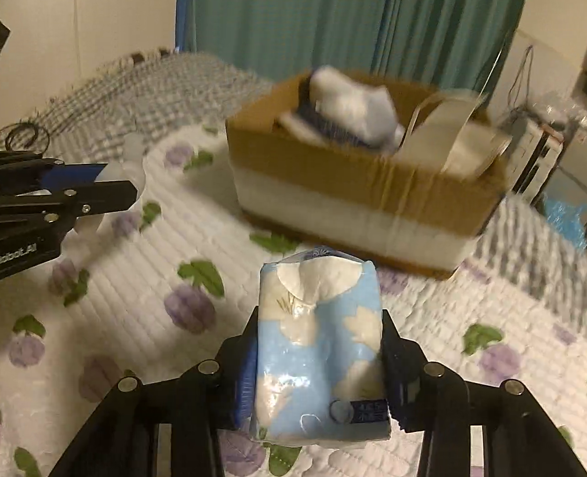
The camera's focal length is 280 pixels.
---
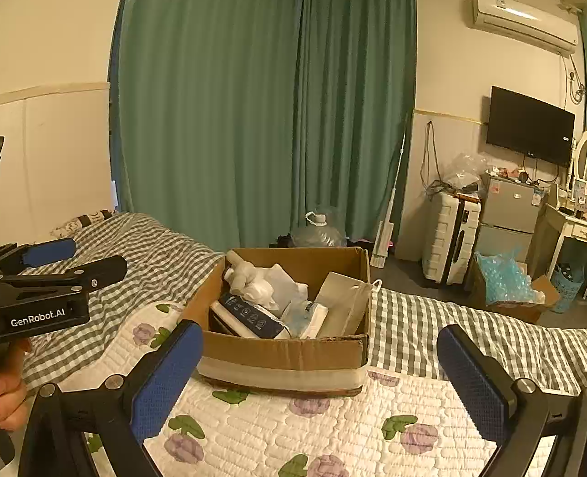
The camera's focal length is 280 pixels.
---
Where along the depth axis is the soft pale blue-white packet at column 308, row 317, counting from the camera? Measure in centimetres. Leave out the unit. 31.2
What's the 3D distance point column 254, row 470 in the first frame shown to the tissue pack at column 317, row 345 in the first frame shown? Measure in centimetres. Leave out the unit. 12.4
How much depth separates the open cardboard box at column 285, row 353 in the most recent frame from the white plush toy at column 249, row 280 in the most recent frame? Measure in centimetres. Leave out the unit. 11.7
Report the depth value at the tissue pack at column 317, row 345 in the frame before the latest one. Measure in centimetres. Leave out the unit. 9.4
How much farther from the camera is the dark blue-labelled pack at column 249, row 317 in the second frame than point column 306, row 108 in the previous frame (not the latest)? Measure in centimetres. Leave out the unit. 7.0
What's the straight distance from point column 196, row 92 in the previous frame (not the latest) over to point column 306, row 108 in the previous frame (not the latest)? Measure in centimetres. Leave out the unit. 34.1
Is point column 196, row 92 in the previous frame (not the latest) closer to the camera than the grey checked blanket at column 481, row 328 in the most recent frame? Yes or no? No.
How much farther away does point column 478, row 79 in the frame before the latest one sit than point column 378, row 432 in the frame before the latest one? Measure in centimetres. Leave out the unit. 130.2
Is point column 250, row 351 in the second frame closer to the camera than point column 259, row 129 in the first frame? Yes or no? No.
